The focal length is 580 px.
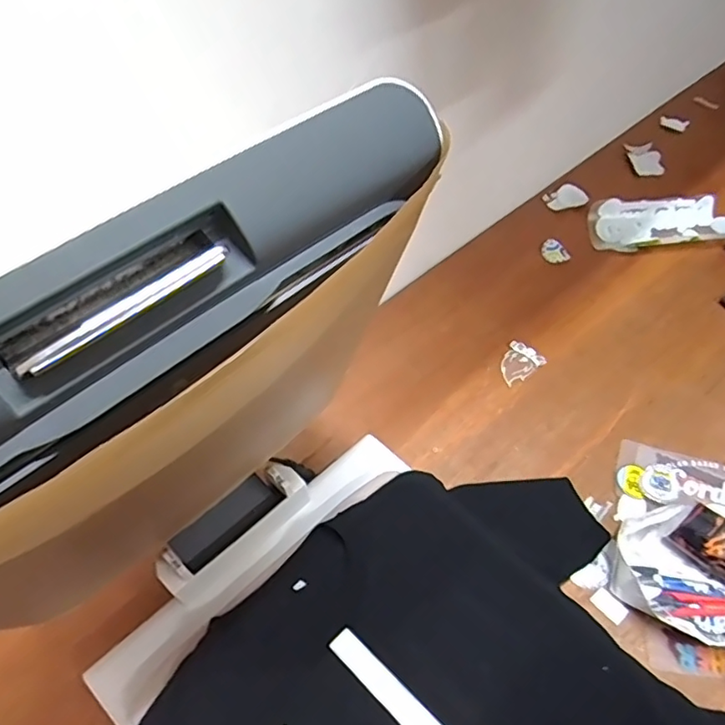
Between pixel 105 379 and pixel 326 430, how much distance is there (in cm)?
57.9

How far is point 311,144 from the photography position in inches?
15.29

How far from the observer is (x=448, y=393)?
0.900 metres

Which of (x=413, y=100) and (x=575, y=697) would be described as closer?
(x=413, y=100)

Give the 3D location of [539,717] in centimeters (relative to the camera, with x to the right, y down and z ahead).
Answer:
(17.7, 35.7, 52.3)

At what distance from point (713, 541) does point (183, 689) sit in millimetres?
642

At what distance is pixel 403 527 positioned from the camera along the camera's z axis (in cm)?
63.7

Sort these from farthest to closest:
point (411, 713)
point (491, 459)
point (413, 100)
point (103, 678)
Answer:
point (491, 459)
point (103, 678)
point (411, 713)
point (413, 100)

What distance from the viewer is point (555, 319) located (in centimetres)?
99.5

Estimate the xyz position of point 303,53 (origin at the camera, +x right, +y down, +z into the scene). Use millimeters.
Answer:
(-58, -321, 665)

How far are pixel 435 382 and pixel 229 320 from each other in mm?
615

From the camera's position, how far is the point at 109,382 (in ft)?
0.968

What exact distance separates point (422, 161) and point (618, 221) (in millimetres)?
866

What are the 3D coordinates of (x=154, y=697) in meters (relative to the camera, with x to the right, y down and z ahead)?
(-0.209, 0.339, 0.564)

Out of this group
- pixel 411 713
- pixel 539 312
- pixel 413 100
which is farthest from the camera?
pixel 539 312

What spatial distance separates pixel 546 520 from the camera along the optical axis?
0.751 meters

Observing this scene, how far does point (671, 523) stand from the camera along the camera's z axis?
0.713 m

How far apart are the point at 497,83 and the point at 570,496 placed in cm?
76.4

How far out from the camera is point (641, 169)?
1.222 m

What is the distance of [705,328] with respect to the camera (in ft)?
3.166

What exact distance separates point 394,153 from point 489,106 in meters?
0.887

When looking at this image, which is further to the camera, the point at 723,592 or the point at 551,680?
the point at 723,592

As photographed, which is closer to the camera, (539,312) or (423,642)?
(423,642)
